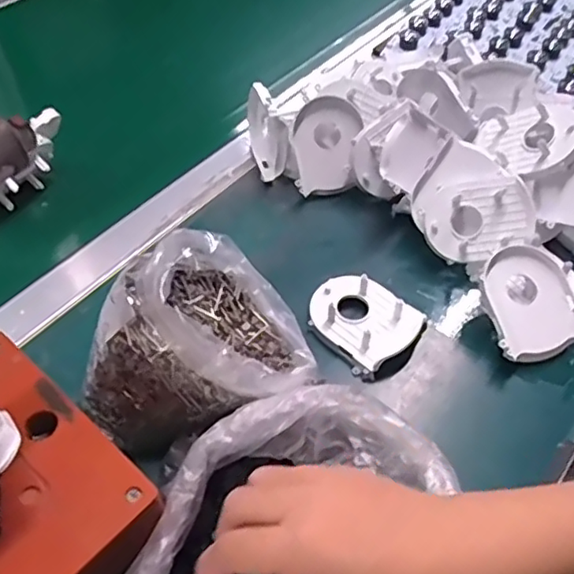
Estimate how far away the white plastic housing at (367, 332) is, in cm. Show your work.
Opposite edges: (329, 279), (399, 354)
True size ~ 7.7 cm
Size in pixels = sqrt((399 - 329)**2 + (354 - 279)**2) = 103 px
Focal length ~ 620 px
Distance from the camera = focal length * true size / size in pixels = 620 * 7.7 / 103 = 46.3 cm
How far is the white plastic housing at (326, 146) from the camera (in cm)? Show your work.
Opposite edges: (326, 95), (326, 194)
True size ~ 8.5 cm
Size in pixels = 194 - 95 = 99 px
Distance from the camera = focal length * true size / size in pixels = 620 * 8.5 / 99 = 53.2 cm
